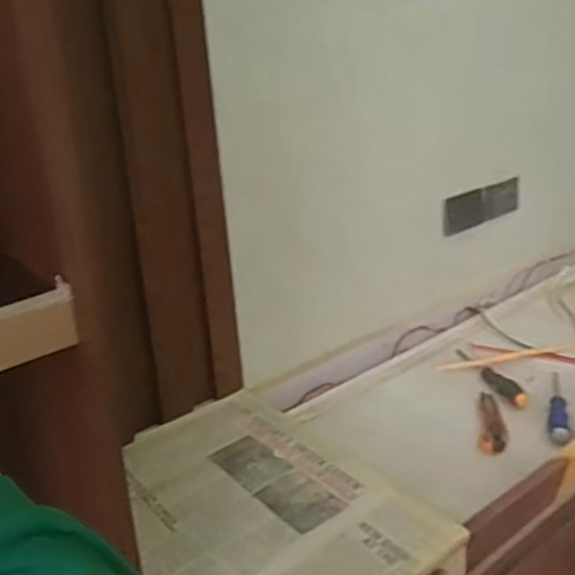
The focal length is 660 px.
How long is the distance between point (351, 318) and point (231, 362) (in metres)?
0.277

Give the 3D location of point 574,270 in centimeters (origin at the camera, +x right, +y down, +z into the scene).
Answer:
(60.6, -4.5, 150.4)

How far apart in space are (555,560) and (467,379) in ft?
1.024

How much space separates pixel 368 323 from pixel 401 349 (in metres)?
0.073

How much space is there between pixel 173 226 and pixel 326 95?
0.345 meters

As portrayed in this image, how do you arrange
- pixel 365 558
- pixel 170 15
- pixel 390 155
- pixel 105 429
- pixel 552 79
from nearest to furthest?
pixel 105 429 → pixel 365 558 → pixel 170 15 → pixel 390 155 → pixel 552 79

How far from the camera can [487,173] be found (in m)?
1.373

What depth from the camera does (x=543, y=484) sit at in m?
0.881

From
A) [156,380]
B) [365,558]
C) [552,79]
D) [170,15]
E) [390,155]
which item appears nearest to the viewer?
[365,558]

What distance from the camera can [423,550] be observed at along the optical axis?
29.85 inches

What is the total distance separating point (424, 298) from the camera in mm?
1326

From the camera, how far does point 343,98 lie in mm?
1087

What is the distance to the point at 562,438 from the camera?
97.0cm

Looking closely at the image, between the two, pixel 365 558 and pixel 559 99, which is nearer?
pixel 365 558

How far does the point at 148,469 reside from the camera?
87.0cm

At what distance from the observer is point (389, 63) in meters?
1.139

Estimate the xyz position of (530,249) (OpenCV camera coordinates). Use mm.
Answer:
(518, -89, 1500)

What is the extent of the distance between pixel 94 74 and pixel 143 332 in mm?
359

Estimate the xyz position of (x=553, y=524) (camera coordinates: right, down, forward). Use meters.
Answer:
(0.321, 0.285, 0.902)

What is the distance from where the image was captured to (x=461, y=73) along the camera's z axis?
125.2 centimetres

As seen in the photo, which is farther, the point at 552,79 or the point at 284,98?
the point at 552,79

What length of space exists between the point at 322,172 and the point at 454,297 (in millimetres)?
439

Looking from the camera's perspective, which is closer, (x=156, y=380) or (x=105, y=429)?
(x=105, y=429)
